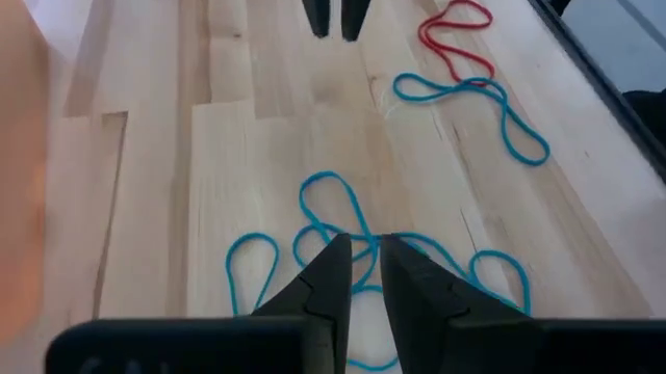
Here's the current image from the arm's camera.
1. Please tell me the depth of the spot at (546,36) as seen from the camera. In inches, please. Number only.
12.0
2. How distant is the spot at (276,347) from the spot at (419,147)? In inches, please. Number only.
8.5
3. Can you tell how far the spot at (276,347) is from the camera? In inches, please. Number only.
1.4
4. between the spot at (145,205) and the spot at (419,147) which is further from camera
spot at (419,147)
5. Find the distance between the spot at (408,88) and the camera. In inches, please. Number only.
10.3
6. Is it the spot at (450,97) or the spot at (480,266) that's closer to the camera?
spot at (480,266)
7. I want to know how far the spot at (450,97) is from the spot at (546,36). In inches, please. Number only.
5.2
